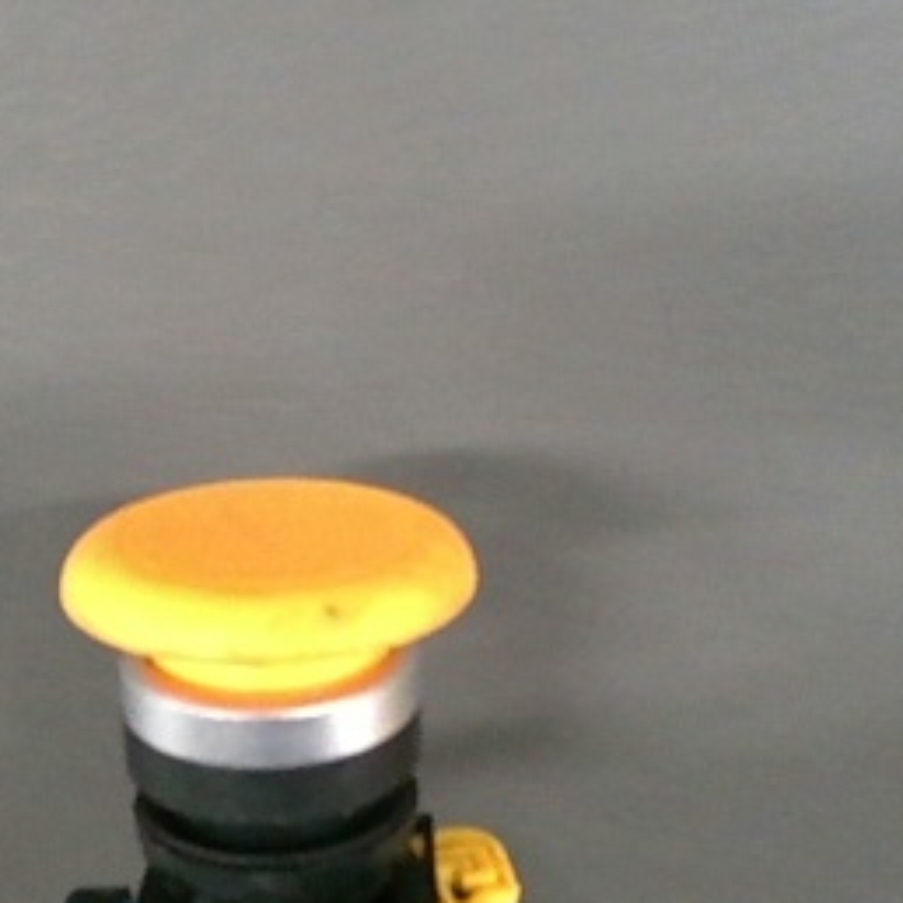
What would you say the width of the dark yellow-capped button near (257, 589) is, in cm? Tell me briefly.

The dark yellow-capped button near (257, 589) measures 4.2 cm across.

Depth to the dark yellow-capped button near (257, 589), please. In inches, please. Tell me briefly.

The dark yellow-capped button near (257, 589) sits 5.1 in from the camera.

